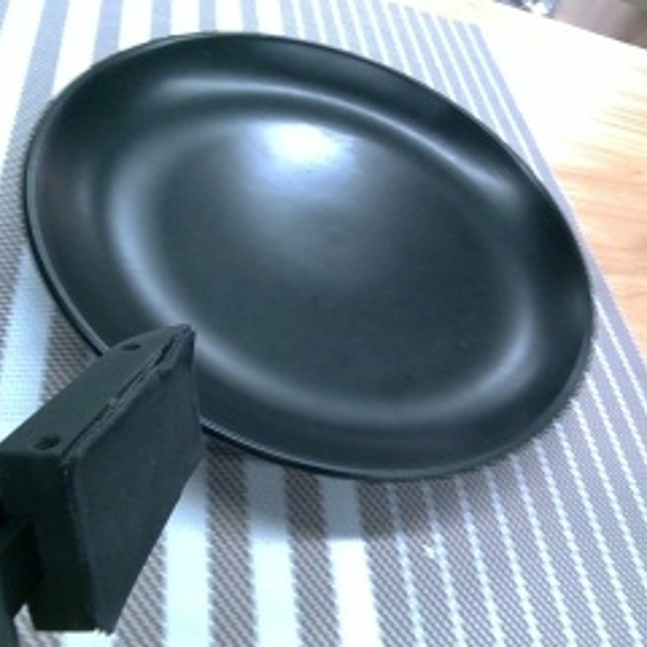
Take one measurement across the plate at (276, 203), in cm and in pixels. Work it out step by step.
Real size ≈ 20.0 cm
Opposite edges: (77, 79), (545, 425)
Apparent size = √((545 - 77)² + (425 - 79)²) = 582 px
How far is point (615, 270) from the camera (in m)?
0.304
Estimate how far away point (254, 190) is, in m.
0.240
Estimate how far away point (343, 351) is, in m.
0.209
